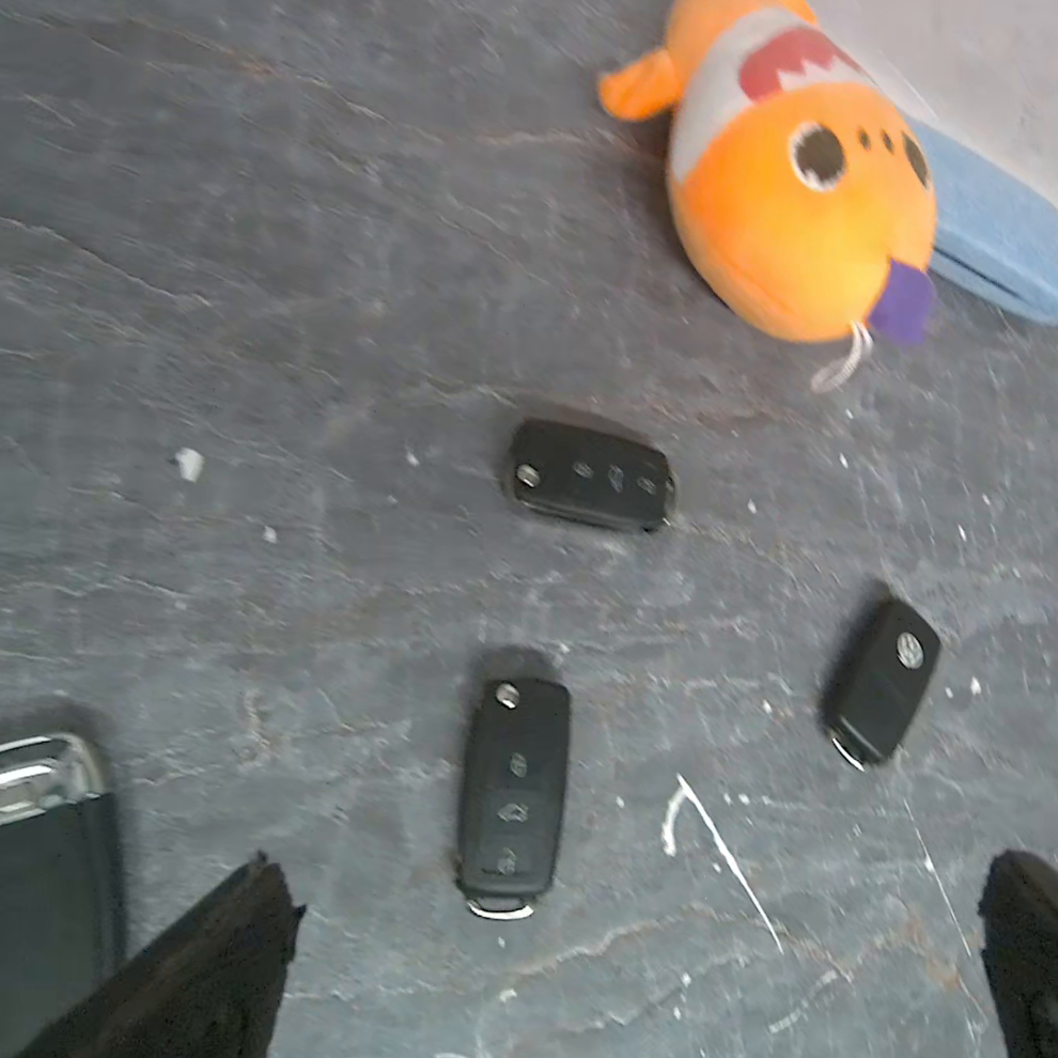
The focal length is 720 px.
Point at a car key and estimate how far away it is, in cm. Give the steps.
Pixel: (514, 766)
Endpoints: (461, 793), (563, 803)
Size in pixels = √((563 − 461)² + (803 − 793)²) = 102 px
Real size ≈ 3.3 cm
Depth = focal length × real size / size in pixels = 720 × 3.3 / 102 = 23.3 cm
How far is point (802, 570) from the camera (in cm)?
31.7
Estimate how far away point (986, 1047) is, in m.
0.284
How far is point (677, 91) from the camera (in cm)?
31.4
